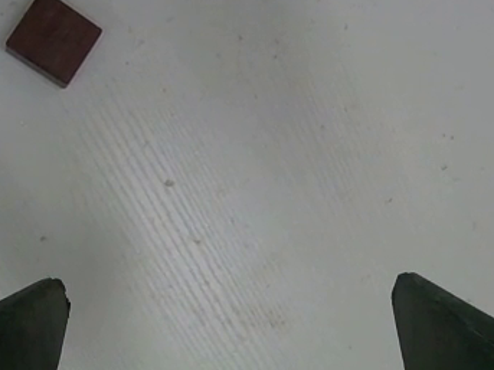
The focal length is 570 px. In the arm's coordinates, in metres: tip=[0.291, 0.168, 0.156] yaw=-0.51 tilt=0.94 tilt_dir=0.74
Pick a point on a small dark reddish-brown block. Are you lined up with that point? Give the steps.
Small dark reddish-brown block: at (52, 38)
Going straight down, the gripper lands at: (128, 257)
Error right in the picture ≈ -0.035 m
Error up in the picture ≈ 0.095 m
Picture right, in the arm's axes = (cos(yaw), sin(yaw)) = (cos(-0.51), sin(-0.51)) = (0.873, -0.488)
Picture up, in the arm's axes = (-sin(yaw), cos(yaw)) = (0.488, 0.873)
Move = error right · picture right + error up · picture up = -0.035 · (0.873, -0.488) + 0.095 · (0.488, 0.873) = (0.016, 0.100) m
Target = tip + move = (0.291, 0.168) + (0.016, 0.100) = (0.307, 0.268) m
Length of the move = √(0.016² + 0.100²) = 0.101 m
Lined up (within 0.02 m)? 0.101 ≥ 0.02, so no
